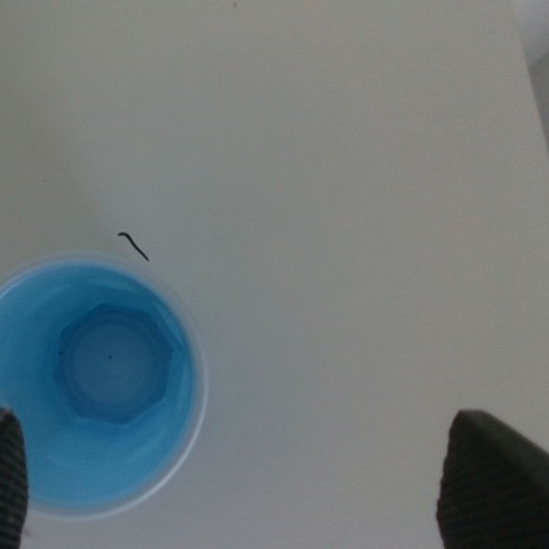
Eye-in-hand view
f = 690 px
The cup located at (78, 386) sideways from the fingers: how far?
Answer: It comes to 0.056 meters to the left.
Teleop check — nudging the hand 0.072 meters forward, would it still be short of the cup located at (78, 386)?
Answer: Yes.
